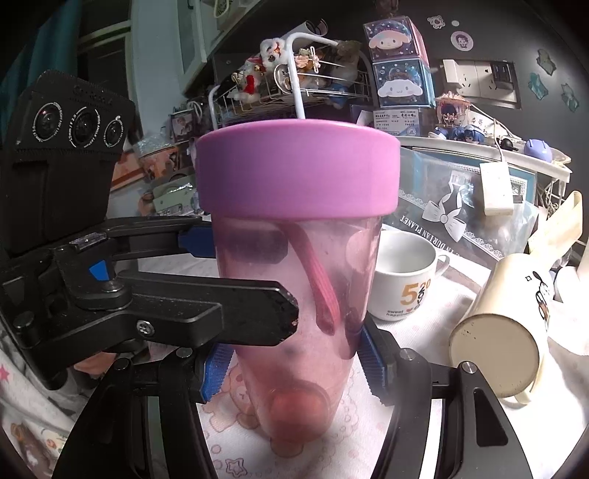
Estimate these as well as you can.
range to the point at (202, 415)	14.0 centimetres
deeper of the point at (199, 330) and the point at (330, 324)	The point at (330, 324)
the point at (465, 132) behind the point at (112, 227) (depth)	10.5 centimetres
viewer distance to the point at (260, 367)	8.4 centimetres
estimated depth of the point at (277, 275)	6.7 centimetres
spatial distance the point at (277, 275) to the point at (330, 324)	2.7 centimetres
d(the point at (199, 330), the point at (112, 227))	10.9 centimetres
